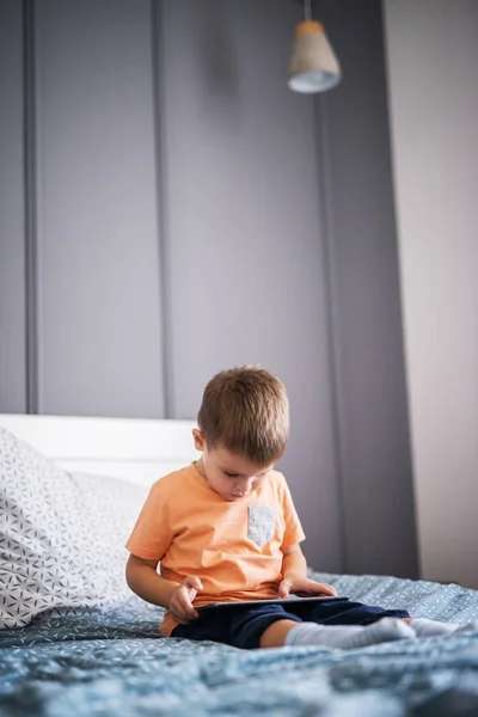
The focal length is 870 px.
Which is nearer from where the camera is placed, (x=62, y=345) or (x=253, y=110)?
(x=62, y=345)

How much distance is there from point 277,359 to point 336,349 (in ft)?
1.04

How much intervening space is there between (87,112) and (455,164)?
1410mm

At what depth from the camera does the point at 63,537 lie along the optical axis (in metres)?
1.92

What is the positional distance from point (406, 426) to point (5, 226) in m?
1.71

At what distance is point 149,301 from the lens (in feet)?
9.70

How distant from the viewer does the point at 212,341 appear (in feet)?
10.3

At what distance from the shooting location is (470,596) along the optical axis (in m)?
1.97

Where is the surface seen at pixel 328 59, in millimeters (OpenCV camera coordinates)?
(303, -1018, 2959)

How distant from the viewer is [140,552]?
165 centimetres

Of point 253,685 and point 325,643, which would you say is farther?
point 325,643

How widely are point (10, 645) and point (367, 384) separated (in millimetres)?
2170

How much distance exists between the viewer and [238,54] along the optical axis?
336 centimetres

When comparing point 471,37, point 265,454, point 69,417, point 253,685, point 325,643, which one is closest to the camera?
point 253,685

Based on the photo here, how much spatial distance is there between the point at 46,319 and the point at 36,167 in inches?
18.6

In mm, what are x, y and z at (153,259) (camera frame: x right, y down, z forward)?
(-293, -338, 2984)

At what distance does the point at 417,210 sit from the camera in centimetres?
343

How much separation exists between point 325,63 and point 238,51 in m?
0.54

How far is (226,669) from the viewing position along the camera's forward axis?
1.04 metres

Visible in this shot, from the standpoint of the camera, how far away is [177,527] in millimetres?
1638

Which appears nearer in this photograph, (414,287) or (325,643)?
(325,643)

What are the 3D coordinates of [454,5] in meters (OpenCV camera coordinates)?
(0.84, -1.37, 3.38)

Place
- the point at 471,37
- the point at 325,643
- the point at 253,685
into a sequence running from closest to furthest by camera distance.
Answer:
1. the point at 253,685
2. the point at 325,643
3. the point at 471,37
